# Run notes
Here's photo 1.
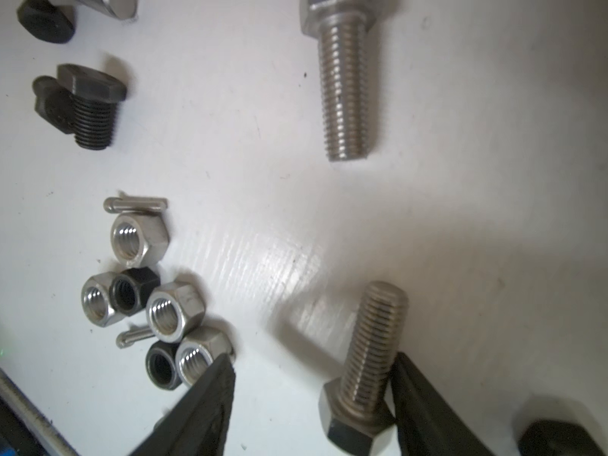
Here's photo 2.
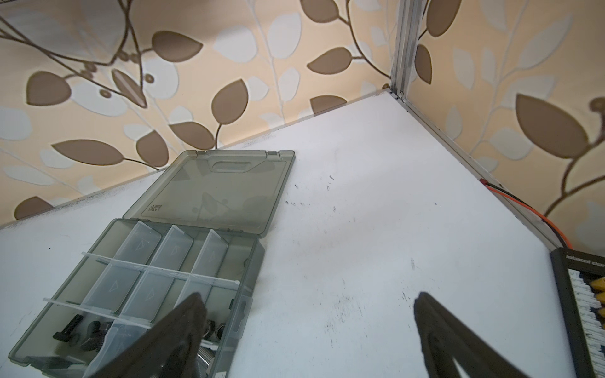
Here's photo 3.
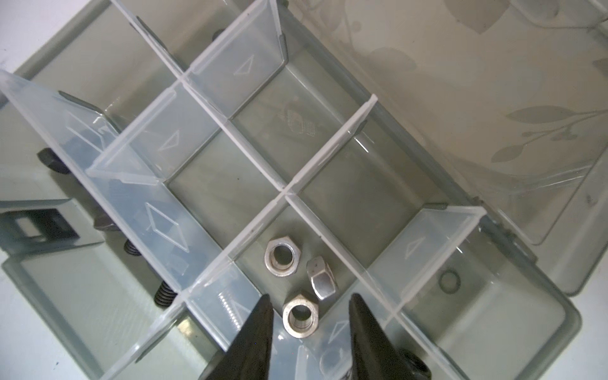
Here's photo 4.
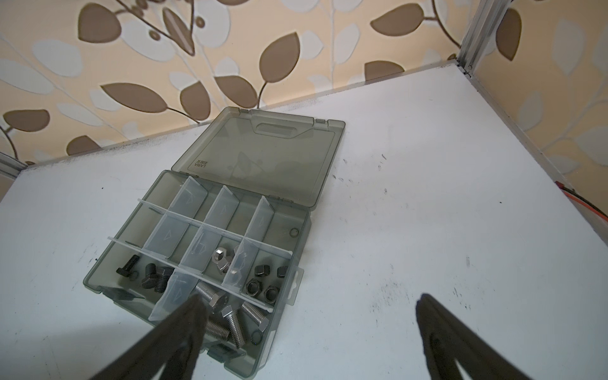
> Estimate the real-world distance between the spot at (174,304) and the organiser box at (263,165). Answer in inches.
About 10 inches.
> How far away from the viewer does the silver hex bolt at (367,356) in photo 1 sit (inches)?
About 4 inches.
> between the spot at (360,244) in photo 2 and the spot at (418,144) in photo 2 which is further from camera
The spot at (418,144) in photo 2.
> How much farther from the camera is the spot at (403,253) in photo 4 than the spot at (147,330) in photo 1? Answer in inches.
7 inches.
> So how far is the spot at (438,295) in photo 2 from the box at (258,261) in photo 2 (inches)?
About 10 inches.
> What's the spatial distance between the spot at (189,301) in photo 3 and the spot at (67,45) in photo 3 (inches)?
About 6 inches.
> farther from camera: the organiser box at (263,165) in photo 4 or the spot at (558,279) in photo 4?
The organiser box at (263,165) in photo 4.
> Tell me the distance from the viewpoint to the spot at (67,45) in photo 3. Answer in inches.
About 5 inches.
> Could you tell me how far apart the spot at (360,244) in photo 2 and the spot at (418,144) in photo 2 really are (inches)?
About 9 inches.
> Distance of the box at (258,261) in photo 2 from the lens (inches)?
About 13 inches.
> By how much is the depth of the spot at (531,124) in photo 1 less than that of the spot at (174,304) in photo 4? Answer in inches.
9 inches.
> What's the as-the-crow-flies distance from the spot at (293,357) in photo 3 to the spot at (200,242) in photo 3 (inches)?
About 3 inches.
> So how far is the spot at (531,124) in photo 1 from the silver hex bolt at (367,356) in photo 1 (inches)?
About 3 inches.
